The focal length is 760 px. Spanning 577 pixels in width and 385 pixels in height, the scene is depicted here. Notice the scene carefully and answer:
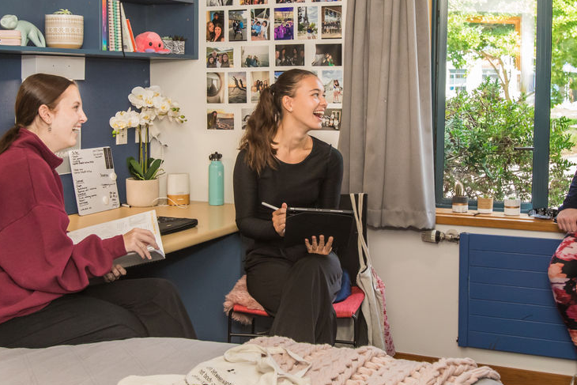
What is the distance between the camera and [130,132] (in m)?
3.91

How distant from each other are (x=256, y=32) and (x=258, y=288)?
1.35m

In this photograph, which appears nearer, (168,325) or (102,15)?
(168,325)

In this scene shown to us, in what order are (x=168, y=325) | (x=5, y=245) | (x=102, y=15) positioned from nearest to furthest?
1. (x=5, y=245)
2. (x=168, y=325)
3. (x=102, y=15)

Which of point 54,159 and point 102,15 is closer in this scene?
point 54,159

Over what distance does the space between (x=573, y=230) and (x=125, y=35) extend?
214cm

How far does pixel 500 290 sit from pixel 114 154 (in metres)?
1.96

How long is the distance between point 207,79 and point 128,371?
2196mm

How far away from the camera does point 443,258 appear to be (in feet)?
11.3

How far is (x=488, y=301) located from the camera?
3.35 metres

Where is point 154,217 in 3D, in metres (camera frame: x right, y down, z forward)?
(-0.46, 0.08, 2.63)

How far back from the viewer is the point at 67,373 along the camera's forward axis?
1891mm

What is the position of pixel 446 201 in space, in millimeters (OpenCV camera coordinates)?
(751, 45, 3570)

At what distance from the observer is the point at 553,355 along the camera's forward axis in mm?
3272

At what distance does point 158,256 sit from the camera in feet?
8.42

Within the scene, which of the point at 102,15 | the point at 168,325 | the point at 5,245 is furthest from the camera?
the point at 102,15

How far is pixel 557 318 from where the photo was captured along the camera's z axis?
324 cm

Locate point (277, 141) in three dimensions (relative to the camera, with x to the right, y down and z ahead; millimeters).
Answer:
(-43, -212, 3149)

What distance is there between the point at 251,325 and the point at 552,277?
4.10 ft

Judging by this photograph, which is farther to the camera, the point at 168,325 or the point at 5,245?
the point at 168,325

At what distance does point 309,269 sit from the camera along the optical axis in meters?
2.85

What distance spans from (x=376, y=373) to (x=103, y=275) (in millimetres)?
1101

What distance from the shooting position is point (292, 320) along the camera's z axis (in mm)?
2777
